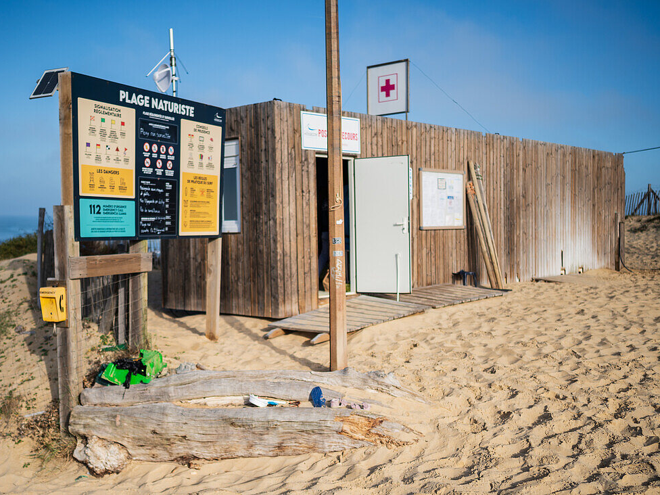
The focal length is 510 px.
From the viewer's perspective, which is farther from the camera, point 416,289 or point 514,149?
point 514,149

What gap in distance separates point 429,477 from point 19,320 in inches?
238

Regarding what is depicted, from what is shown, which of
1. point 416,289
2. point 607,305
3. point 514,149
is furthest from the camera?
point 514,149

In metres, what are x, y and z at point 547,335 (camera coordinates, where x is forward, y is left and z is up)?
(6.03, -2.55, -1.03)

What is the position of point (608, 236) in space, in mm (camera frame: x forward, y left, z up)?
(14020, -7559, 304)

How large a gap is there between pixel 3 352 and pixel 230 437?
3816 mm

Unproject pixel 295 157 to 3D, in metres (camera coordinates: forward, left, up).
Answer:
(7.53, 0.52, 1.34)

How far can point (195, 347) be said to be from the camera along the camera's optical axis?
6.49 metres

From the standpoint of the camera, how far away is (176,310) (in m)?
8.59

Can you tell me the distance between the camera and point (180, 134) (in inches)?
232

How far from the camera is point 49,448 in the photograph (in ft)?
14.5

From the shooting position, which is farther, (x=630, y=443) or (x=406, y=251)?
(x=406, y=251)

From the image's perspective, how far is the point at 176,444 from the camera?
404 centimetres

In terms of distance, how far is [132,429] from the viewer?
13.7 ft

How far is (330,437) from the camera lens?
12.2 feet

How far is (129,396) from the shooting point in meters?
4.42

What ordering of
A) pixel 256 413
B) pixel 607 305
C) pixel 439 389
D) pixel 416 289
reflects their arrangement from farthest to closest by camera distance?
pixel 416 289 > pixel 607 305 > pixel 439 389 > pixel 256 413

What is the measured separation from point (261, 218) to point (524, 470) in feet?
17.2

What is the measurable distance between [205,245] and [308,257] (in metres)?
1.68

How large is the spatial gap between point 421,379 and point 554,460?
1808 mm

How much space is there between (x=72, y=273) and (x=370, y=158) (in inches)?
192

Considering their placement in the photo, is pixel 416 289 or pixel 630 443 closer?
pixel 630 443

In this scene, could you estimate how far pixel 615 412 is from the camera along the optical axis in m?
3.83
